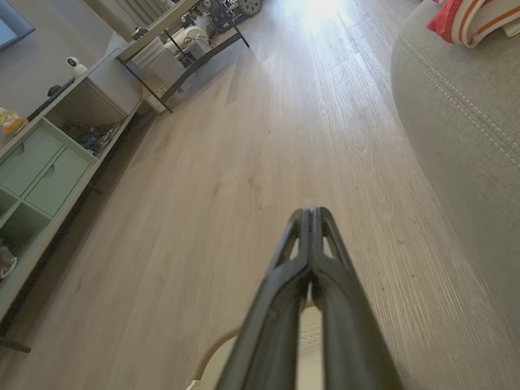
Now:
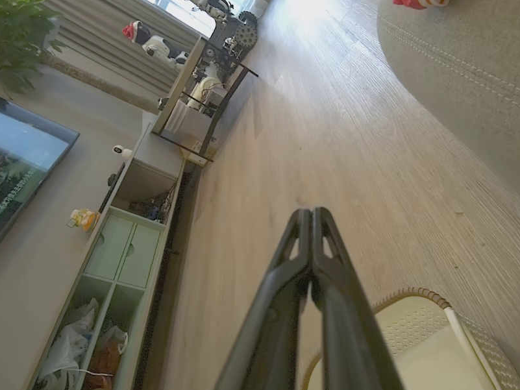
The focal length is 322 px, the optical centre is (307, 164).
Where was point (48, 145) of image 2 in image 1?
out of view
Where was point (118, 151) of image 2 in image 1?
[72, 64]
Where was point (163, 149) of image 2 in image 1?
[123, 80]
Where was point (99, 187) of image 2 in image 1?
[36, 93]
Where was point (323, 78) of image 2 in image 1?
[313, 74]
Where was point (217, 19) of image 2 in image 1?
out of view
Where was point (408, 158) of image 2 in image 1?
[370, 176]
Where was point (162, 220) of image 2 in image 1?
[96, 152]
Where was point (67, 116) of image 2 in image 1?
[27, 6]
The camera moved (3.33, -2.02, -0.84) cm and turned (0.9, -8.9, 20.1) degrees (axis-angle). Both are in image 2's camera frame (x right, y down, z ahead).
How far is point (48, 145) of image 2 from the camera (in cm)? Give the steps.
In image 1: out of view, so can't triangulate
Depth ≈ 236.2 cm
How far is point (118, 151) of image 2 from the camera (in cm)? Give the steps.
In image 1: (72, 64)
Lens distortion: small
Corrected for the turn = (72, 64) rotated by (-0.9, 8.9, -20.1) degrees = (125, 149)
Shift in x = 125 - 118 = 7 px, too small to triangulate
Depth ≈ 258.8 cm
